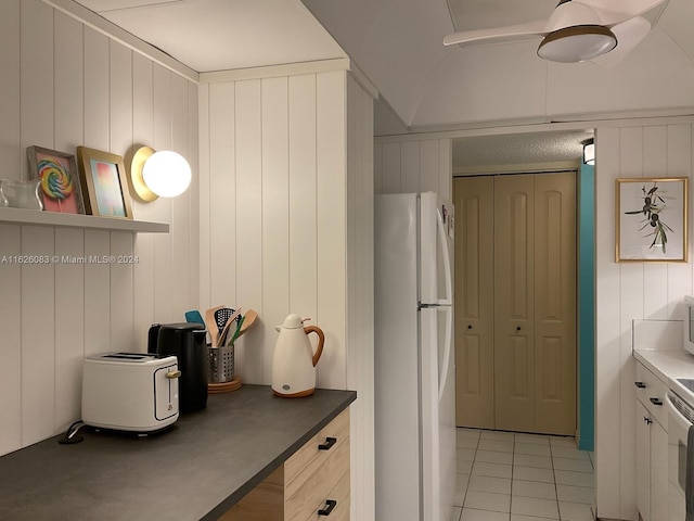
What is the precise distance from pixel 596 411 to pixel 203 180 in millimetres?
2472

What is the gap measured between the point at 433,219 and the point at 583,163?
7.65ft

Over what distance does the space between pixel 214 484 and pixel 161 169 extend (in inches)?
42.6

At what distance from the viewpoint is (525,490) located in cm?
375

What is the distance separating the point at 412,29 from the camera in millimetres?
2699

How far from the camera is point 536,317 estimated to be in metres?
4.88

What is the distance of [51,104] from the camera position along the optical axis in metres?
1.60

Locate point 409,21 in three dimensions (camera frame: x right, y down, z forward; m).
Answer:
(0.27, -1.05, 2.60)

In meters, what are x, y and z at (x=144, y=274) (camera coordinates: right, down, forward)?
(-0.68, 0.05, 1.98)

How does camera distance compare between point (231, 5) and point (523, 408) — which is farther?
point (523, 408)

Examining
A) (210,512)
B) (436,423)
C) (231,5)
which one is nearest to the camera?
(210,512)

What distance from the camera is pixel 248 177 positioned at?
2.24 metres

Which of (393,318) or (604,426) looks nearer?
(393,318)

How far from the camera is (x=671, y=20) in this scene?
2818mm

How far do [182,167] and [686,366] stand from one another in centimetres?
243

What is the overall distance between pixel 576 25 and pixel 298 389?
1401 millimetres

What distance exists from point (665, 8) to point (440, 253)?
150cm

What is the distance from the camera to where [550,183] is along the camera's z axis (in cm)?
482

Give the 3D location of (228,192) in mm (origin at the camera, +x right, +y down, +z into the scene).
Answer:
(-456, -260, 2266)

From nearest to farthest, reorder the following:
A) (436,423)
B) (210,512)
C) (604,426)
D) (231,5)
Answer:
1. (210,512)
2. (231,5)
3. (436,423)
4. (604,426)

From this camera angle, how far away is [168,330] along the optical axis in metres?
1.82

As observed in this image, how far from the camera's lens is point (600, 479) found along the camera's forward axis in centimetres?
328

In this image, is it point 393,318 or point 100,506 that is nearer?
point 100,506
